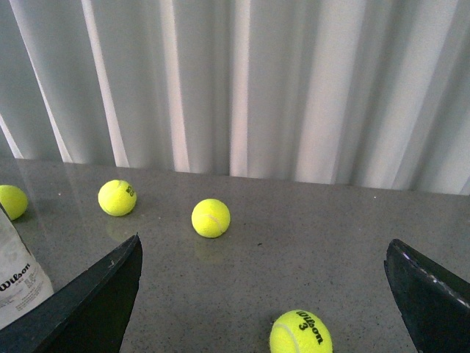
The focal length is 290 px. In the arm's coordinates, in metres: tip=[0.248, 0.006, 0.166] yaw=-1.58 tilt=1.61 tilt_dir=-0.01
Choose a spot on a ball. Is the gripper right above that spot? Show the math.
Ball: pixel (301, 332)
Going straight down, the gripper lands: below the picture
Gap right in the picture: about 0.056 m
Gap up in the picture: about 0.115 m
Picture right, in the arm's axes = (cos(yaw), sin(yaw)) = (cos(-1.58), sin(-1.58)) = (-0.009, -1.000)
Picture up, in the arm's axes = (-sin(yaw), cos(yaw)) = (1.000, -0.009)
Move = gap right * picture right + gap up * picture up = 0.056 * (-0.009, -1.000) + 0.115 * (1.000, -0.009) = (0.114, -0.057) m
Target = tip + move = (0.248, 0.006) + (0.114, -0.057) = (0.362, -0.051) m
Length of the move = sqrt(0.114^2 + (-0.057)^2) = 0.127 m
Lined up (within 0.02 m)? 0.127 >= 0.02, so no
